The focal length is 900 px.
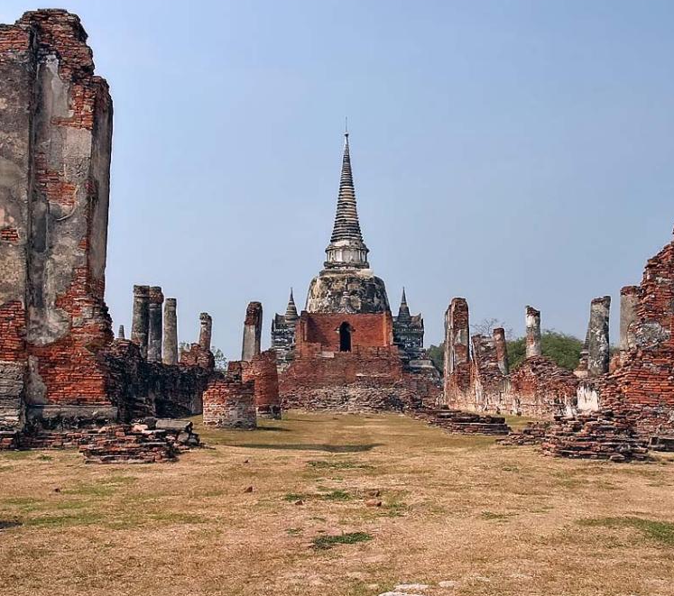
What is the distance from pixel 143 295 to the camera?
2698 centimetres

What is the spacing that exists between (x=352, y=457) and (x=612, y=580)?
6.67 metres

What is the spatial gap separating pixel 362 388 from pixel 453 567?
37.2 metres

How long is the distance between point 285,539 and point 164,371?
1853 cm

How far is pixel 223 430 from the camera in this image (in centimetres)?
1728

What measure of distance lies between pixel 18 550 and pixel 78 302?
7.26 meters

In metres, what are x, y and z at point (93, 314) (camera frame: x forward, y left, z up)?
(12.19, 3.30, -0.22)

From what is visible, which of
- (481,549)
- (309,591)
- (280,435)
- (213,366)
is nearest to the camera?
(309,591)

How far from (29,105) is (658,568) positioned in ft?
33.4

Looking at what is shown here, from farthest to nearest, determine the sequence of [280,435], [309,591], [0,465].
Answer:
[280,435] > [0,465] > [309,591]

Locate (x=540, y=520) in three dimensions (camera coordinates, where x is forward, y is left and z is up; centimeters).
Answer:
(614, -139, -153)

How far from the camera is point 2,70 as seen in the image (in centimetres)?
1208

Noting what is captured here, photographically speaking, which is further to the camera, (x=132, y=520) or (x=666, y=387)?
(x=666, y=387)

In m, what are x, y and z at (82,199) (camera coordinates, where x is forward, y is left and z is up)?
(12.35, 3.48, 1.35)

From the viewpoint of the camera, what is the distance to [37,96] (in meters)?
12.4

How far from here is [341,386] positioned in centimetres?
4216

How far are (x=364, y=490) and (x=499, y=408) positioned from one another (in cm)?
2168

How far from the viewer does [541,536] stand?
5.55 m

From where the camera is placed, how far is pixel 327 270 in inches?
2175

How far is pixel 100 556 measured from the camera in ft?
16.5

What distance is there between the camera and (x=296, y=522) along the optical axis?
241 inches

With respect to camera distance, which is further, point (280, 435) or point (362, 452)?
point (280, 435)

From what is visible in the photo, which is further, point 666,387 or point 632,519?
point 666,387
